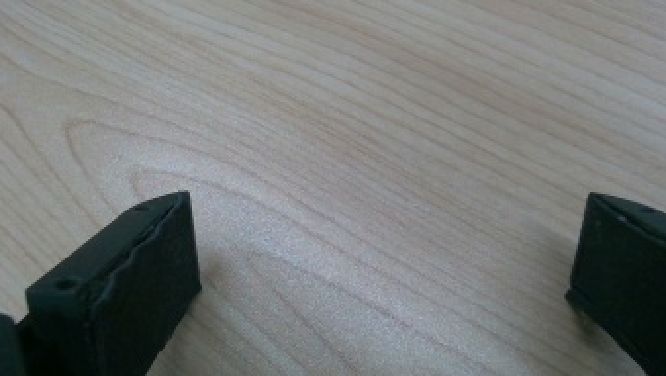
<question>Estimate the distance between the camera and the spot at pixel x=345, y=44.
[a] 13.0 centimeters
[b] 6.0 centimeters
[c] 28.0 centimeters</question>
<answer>[a] 13.0 centimeters</answer>
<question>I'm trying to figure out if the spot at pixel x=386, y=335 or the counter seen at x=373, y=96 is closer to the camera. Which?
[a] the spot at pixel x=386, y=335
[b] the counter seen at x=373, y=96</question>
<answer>[a] the spot at pixel x=386, y=335</answer>
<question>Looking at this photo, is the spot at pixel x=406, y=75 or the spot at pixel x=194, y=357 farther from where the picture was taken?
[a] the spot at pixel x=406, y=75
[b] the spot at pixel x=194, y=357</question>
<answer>[a] the spot at pixel x=406, y=75</answer>
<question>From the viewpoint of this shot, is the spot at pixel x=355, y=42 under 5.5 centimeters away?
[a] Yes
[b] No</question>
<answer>[b] No</answer>
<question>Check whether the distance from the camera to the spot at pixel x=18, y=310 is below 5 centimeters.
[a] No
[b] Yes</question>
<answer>[a] No</answer>
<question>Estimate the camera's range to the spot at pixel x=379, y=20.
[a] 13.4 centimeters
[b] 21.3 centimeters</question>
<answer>[a] 13.4 centimeters</answer>
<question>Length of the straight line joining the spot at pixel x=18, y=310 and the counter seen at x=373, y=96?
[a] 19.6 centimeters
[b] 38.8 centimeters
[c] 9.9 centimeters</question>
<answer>[c] 9.9 centimeters</answer>
